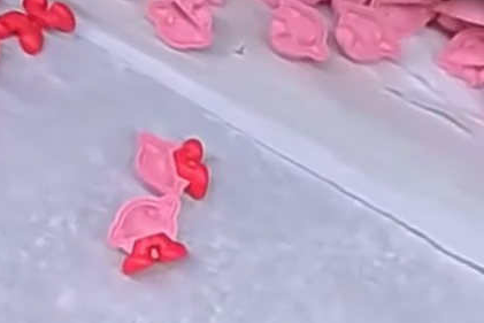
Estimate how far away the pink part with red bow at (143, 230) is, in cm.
44.2
